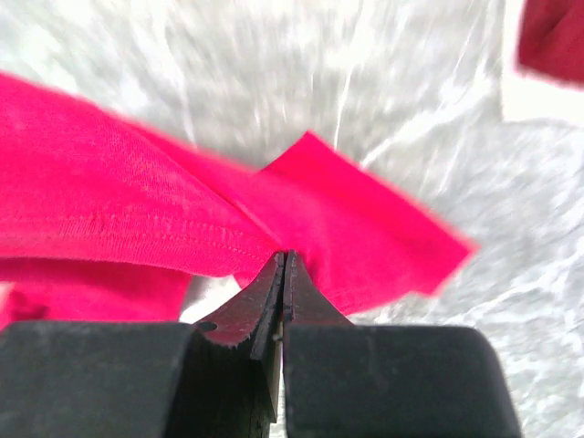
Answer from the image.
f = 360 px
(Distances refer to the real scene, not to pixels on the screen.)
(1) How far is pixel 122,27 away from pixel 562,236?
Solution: Best guess: 17.9 in.
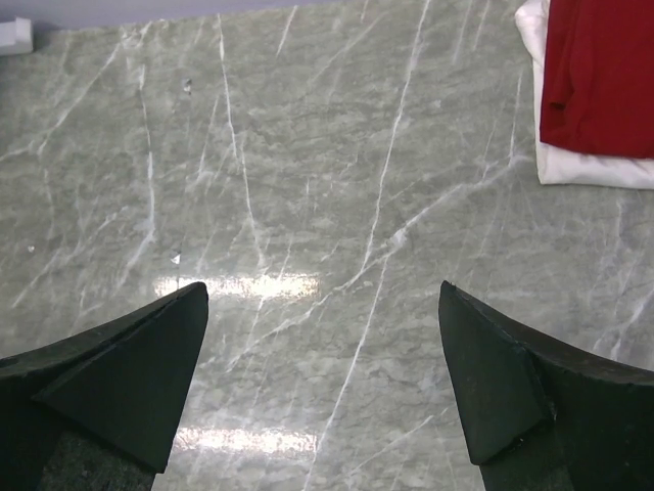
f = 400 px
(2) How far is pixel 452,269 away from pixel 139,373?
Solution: Best guess: 12.9 in.
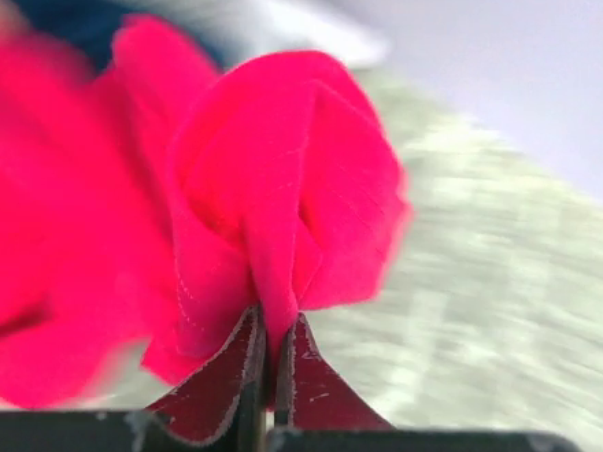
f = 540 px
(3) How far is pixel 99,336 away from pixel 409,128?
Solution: Best guess: 12.9 in.
